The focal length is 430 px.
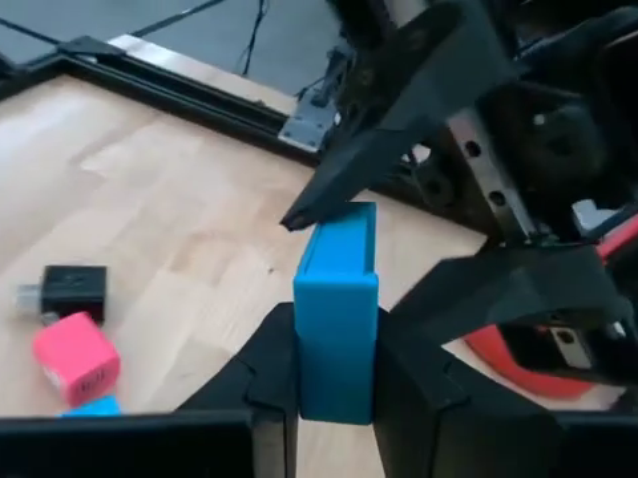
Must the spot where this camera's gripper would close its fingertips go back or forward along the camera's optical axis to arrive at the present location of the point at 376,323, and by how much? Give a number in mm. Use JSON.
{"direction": "back", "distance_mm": 20}

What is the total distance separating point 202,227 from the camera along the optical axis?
1.248 feet

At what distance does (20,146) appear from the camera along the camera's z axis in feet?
1.256

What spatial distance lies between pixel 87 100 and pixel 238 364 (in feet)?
1.670

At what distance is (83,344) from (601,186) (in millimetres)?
252

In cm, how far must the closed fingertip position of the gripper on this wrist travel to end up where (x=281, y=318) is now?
1.8

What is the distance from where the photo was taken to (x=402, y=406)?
71 millimetres

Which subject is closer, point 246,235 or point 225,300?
point 225,300

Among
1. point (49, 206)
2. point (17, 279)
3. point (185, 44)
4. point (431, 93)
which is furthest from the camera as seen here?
point (185, 44)

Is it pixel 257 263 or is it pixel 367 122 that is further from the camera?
pixel 257 263

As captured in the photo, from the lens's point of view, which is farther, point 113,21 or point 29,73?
point 113,21

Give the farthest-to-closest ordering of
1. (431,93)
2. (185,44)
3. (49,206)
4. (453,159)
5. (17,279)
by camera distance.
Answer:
(185,44) > (49,206) > (17,279) > (453,159) > (431,93)

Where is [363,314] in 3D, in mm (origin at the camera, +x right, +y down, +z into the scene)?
(8, 14, 82)

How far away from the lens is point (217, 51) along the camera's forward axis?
2.762m

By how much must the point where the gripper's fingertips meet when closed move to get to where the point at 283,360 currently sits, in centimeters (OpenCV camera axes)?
(-0.8, 0.1, -3.6)

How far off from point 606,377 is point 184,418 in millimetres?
172

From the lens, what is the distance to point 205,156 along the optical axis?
0.465 m

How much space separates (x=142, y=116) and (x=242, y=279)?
26.3cm

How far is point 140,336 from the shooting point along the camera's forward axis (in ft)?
0.926

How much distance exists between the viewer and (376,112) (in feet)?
0.410

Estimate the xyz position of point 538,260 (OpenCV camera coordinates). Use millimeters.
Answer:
(66, 7, 134)

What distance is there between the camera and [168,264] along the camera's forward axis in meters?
0.336

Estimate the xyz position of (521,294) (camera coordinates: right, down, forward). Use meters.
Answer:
(0.060, 0.016, 0.132)

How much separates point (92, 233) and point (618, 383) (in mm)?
342

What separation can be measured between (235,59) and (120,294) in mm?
2746

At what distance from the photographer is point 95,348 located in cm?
23.3

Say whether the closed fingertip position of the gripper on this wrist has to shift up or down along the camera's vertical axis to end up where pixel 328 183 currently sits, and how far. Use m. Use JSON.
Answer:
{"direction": "up", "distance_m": 0.035}
